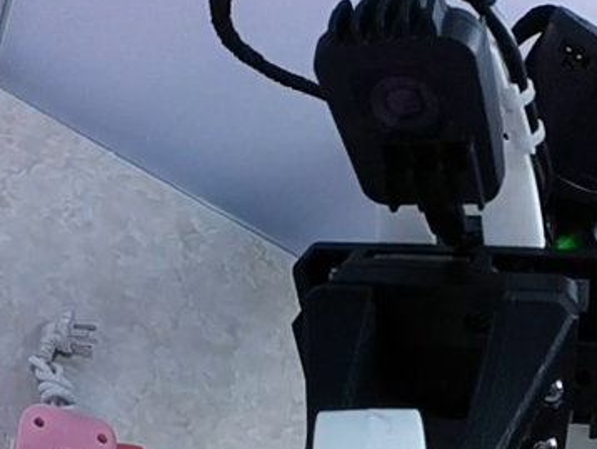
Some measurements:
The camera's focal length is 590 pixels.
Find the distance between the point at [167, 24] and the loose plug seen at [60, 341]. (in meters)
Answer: 0.422
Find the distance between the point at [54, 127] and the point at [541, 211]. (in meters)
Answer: 0.649
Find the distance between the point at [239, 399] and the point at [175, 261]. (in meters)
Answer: 0.172
